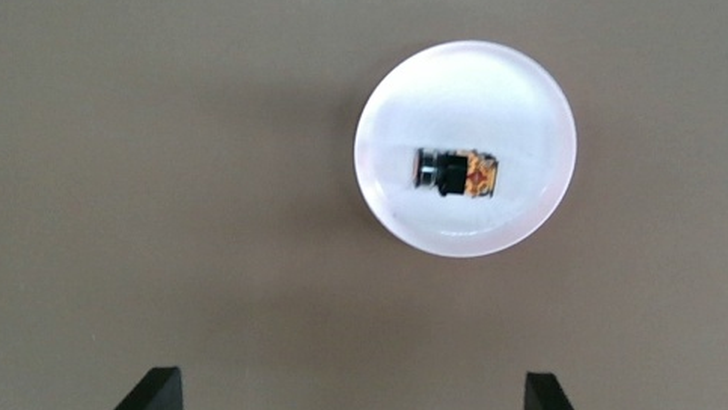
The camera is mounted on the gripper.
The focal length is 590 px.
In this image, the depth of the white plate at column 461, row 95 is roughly 48.1 cm.
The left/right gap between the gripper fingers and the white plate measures 6.7 cm to the right.
